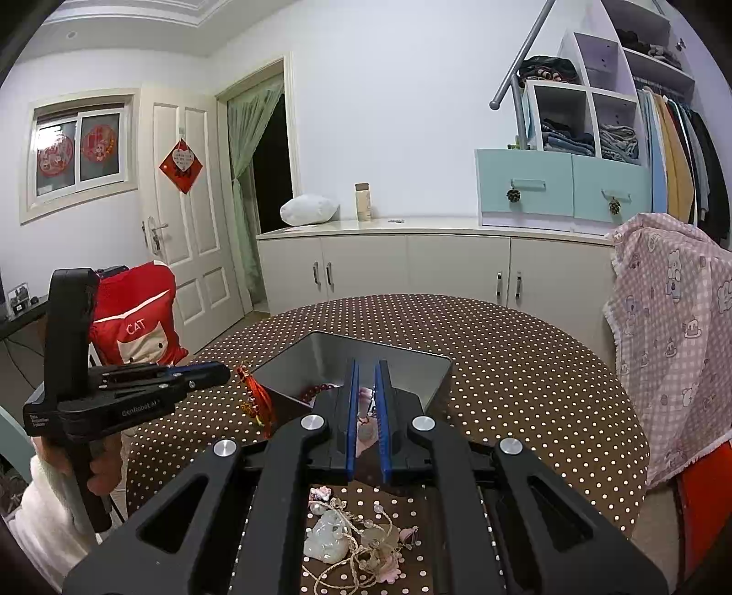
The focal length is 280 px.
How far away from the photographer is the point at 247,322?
2.198 metres

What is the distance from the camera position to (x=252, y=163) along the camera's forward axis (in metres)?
2.115

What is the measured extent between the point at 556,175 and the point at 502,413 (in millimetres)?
938

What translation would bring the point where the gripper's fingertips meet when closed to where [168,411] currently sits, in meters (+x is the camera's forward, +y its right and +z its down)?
(0.002, -0.120, 0.032)

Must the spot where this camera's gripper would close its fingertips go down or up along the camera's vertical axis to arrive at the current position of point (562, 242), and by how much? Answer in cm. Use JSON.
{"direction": "up", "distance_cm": 22.1}

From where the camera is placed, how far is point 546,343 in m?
0.315

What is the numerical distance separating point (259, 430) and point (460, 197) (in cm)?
133.2

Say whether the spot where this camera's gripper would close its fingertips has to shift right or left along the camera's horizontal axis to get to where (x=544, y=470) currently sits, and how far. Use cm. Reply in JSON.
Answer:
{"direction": "right", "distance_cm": 4.6}

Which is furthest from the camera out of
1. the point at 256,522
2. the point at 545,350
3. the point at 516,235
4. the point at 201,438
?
the point at 516,235

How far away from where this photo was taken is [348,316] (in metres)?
0.468

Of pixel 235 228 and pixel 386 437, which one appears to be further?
pixel 235 228

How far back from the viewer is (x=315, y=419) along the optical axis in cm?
7.9

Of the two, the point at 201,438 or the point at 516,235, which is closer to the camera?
the point at 201,438

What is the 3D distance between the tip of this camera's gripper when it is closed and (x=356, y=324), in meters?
0.307

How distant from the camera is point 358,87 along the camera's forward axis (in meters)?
1.263

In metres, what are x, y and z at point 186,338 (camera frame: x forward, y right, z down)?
(1.700, -1.262, 0.280)

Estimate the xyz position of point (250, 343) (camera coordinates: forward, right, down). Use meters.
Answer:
(0.403, -0.174, 0.067)

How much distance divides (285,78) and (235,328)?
192.9 cm

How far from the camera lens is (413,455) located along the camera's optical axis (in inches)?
2.75

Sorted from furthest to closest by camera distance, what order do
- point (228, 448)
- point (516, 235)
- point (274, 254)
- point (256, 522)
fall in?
1. point (274, 254)
2. point (516, 235)
3. point (228, 448)
4. point (256, 522)

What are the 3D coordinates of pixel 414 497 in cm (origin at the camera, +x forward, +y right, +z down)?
(16.1, 3.5, 13.9)

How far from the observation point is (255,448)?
71 millimetres

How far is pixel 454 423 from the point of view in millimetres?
225

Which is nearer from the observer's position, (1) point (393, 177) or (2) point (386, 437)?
(2) point (386, 437)

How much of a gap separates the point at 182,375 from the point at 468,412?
0.242 metres

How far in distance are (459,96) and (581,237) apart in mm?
902

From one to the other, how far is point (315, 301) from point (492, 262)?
784 millimetres
